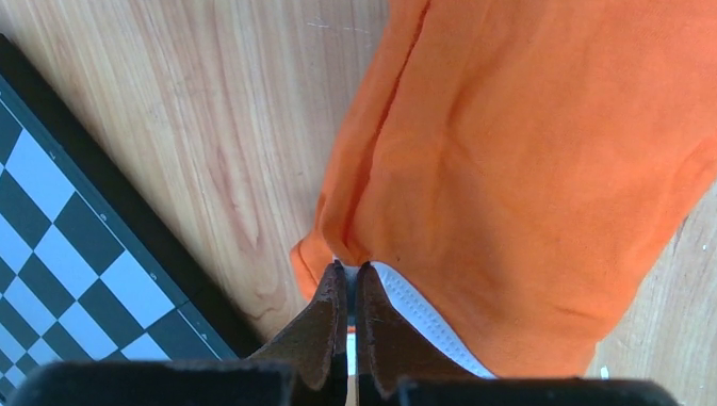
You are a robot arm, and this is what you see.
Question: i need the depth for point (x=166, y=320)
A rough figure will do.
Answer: The camera is 23cm from point (x=166, y=320).

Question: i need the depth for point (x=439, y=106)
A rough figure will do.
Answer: The camera is 14cm from point (x=439, y=106).

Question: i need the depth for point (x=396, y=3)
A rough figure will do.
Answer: The camera is 13cm from point (x=396, y=3).

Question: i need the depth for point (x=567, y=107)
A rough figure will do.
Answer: The camera is 12cm from point (x=567, y=107).

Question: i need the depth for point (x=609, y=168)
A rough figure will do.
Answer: The camera is 12cm from point (x=609, y=168).

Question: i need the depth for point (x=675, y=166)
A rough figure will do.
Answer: The camera is 12cm from point (x=675, y=166).

